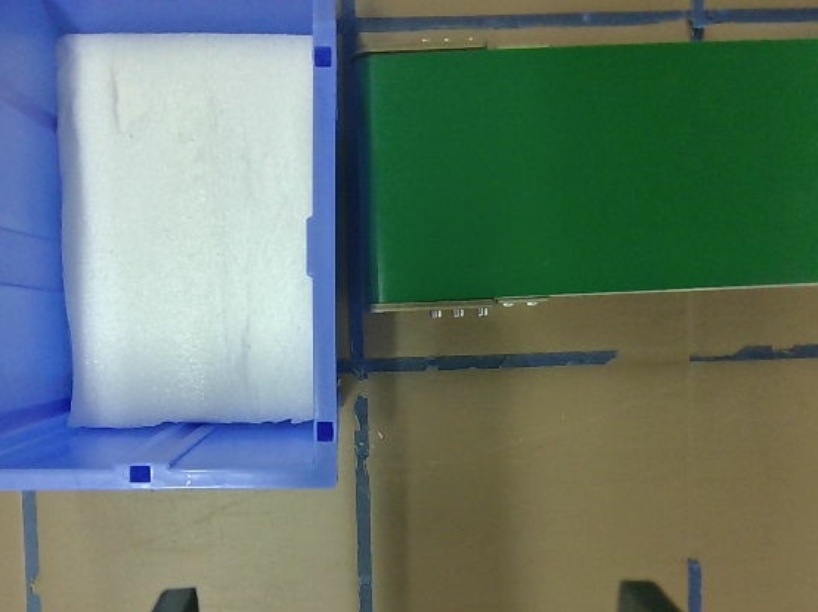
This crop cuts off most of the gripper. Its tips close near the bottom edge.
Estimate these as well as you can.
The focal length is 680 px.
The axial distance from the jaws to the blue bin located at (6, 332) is 23.6cm.
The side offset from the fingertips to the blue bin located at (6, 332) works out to 21.0cm to the left.
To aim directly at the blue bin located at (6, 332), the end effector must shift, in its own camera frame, up.
